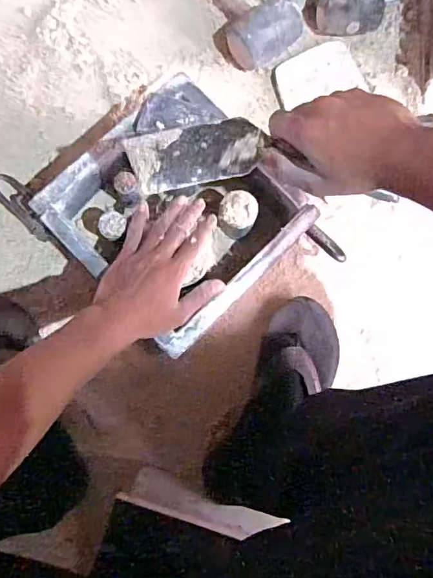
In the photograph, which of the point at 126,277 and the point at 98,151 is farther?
the point at 98,151

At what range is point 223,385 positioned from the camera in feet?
2.157

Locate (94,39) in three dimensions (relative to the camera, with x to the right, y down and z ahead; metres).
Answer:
(-0.177, -0.360, 0.670)

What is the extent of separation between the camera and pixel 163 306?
486mm

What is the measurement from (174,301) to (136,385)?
197 mm

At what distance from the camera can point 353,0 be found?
2.131 feet

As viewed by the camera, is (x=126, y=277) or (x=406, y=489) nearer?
(x=406, y=489)

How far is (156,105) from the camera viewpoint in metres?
0.530

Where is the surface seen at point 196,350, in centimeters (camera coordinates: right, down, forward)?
(-2.8, 8.4, 65.7)

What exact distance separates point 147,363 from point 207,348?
3.32 inches

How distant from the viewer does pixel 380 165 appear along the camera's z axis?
36.3cm

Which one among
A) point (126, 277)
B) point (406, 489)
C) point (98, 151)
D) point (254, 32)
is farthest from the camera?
point (254, 32)

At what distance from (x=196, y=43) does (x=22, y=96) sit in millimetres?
262

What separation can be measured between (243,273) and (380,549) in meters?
0.285

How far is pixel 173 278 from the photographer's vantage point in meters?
0.491

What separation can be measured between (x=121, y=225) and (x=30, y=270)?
0.590ft

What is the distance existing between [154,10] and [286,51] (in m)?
0.207

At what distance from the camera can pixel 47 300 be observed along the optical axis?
63.1cm

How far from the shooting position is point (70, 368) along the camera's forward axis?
0.398 metres

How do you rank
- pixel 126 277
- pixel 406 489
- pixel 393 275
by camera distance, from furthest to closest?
pixel 393 275, pixel 126 277, pixel 406 489

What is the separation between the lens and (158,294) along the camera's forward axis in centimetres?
48.2

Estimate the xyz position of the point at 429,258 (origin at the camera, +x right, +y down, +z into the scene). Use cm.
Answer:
(30.7, -4.4, 68.9)

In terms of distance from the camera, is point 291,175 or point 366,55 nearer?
point 291,175
